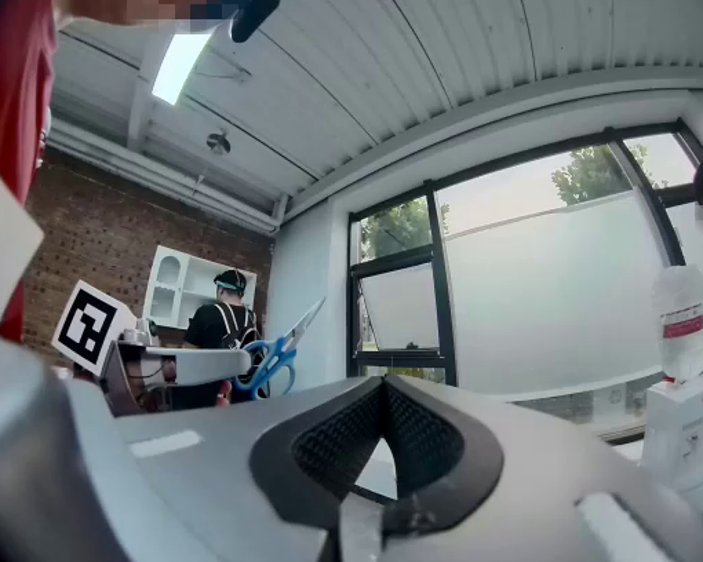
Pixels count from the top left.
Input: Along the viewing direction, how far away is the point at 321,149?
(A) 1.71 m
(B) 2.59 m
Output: (A) 1.71 m
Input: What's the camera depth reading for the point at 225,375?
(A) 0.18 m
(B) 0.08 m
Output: (A) 0.18 m
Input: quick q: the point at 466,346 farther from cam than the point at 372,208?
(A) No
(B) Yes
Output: (A) No
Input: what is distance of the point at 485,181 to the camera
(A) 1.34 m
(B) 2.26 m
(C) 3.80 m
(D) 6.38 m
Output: (A) 1.34 m
